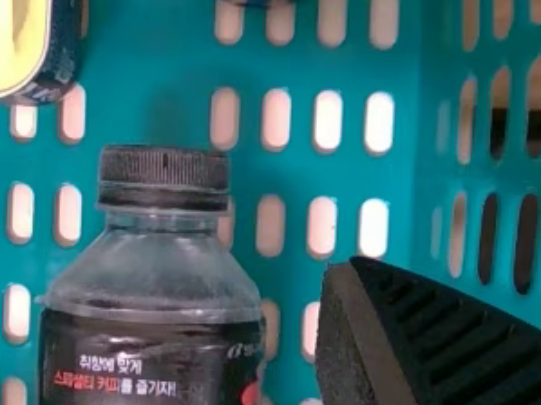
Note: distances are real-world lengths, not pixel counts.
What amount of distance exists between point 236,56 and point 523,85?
0.099 metres

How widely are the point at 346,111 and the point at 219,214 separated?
7.1cm

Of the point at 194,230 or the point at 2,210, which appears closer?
the point at 194,230

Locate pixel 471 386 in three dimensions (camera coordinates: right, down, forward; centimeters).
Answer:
(2.5, 2.3, 9.2)

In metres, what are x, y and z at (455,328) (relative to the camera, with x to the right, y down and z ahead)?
(0.025, 0.018, 0.103)

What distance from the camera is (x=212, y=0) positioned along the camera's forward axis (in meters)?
0.251

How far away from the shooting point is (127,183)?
197 mm

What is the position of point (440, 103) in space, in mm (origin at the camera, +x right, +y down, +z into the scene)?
(54, -32, 240)

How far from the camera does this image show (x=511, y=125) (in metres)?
0.198

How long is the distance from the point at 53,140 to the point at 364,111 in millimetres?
111

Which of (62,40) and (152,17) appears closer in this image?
(62,40)

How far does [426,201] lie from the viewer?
0.247m

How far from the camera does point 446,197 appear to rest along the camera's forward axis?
235mm

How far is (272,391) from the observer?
256mm

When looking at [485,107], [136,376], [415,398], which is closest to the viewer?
[415,398]

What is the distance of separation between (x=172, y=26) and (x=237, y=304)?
109 millimetres

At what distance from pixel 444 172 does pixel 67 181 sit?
0.421 ft

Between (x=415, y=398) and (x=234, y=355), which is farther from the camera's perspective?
(x=234, y=355)

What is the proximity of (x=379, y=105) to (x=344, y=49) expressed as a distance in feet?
0.076

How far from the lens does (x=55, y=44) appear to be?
0.209 metres

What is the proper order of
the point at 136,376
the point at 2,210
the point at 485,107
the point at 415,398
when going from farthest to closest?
the point at 2,210 > the point at 485,107 > the point at 136,376 > the point at 415,398

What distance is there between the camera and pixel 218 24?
0.251 meters

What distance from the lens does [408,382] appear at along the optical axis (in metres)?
0.092
